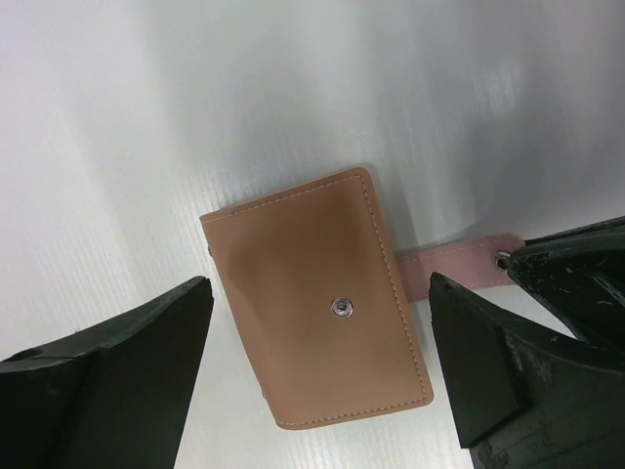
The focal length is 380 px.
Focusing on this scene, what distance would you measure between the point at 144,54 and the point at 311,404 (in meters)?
0.174

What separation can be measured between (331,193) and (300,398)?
95 millimetres

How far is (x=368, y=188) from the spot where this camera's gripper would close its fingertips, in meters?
0.043

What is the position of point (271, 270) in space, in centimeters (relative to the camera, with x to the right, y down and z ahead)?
(-1.9, 1.5, 16.3)

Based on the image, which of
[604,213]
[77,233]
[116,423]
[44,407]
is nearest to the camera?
[44,407]

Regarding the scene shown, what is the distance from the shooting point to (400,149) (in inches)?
6.09

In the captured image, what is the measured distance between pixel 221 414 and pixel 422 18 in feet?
0.697

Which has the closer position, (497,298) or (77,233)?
(497,298)

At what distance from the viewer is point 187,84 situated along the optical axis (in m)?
0.167

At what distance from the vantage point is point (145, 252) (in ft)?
0.632

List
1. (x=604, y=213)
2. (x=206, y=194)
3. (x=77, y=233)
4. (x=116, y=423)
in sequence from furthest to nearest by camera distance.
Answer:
(x=77, y=233)
(x=206, y=194)
(x=604, y=213)
(x=116, y=423)

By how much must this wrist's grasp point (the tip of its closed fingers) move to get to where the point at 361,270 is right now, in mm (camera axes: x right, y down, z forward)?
(17, -5, 7)

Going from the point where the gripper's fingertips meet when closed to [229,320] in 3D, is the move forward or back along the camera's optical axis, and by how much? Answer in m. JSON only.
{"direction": "forward", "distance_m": 0.043}

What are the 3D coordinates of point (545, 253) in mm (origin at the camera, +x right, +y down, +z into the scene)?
(74, 6, 123)

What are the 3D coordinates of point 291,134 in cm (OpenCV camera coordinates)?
(-1.1, -4.3, 16.3)

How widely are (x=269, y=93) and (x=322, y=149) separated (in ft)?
0.107

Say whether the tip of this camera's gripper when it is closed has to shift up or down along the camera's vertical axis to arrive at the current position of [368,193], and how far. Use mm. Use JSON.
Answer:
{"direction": "up", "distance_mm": 36}

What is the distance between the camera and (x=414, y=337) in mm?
159

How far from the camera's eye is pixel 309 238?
0.158m

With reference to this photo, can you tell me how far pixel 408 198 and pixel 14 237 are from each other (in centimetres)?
21.2

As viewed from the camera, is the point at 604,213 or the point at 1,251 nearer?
the point at 604,213

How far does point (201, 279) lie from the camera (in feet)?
0.452

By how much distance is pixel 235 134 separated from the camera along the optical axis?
0.551ft

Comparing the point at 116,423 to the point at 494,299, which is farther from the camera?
the point at 494,299

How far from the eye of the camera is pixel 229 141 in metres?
0.169

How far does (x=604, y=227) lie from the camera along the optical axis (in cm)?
11.7

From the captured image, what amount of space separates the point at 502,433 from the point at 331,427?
0.408 ft
